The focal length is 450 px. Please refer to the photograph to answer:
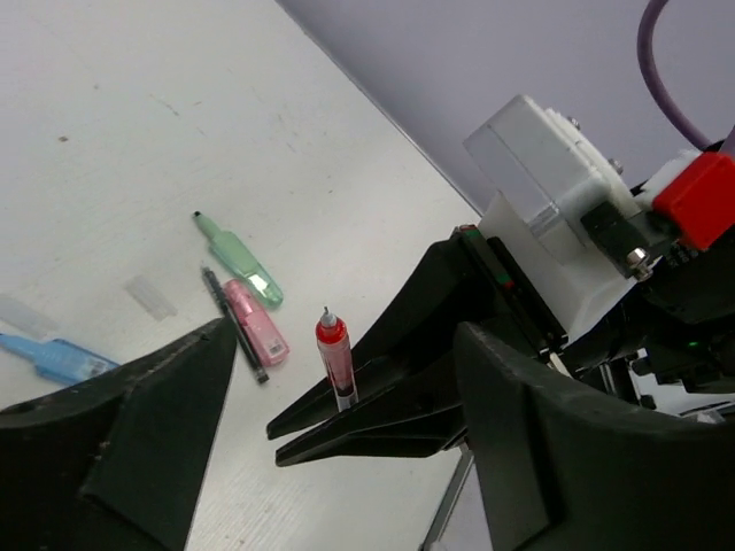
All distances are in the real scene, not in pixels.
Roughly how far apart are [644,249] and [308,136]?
0.491m

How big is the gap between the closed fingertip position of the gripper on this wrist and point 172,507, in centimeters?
7.0

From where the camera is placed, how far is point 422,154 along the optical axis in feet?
2.232

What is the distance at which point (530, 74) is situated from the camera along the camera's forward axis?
58.3 centimetres

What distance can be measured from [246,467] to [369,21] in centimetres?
60.7

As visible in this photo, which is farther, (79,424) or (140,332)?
(140,332)

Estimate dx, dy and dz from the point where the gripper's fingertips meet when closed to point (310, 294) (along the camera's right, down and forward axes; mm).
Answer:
(-43, -2, 308)

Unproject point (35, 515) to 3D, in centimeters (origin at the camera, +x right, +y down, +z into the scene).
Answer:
(-4.6, 3.3, 6.3)

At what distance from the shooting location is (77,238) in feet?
1.192

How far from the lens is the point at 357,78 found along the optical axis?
702 millimetres

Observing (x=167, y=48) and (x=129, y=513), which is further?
(x=167, y=48)

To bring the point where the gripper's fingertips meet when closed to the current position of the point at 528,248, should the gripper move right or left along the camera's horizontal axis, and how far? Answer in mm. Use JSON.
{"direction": "right", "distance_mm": 67}

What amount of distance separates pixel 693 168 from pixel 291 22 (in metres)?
0.653

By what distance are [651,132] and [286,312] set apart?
0.497 metres

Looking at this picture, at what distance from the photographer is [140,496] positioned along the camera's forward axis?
0.088 metres

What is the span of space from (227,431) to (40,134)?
0.983 feet

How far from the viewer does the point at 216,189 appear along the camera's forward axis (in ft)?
1.485

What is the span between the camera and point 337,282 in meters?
0.481

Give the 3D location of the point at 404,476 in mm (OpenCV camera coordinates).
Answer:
(43, 186, 424)

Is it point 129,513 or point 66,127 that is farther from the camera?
point 66,127

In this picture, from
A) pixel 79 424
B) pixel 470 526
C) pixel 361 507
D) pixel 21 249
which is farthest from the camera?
pixel 470 526

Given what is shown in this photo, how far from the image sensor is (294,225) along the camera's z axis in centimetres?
48.4

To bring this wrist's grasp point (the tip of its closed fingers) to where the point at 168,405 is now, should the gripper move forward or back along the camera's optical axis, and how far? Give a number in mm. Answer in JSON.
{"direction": "back", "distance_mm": 49}

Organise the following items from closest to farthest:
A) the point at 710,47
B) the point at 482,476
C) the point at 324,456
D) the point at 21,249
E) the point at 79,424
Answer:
the point at 79,424, the point at 482,476, the point at 324,456, the point at 21,249, the point at 710,47

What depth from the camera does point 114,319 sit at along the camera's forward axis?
35.2 centimetres

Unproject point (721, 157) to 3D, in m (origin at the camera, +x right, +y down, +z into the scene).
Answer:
(0.088, -0.029, 0.108)

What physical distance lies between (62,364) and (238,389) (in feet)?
0.426
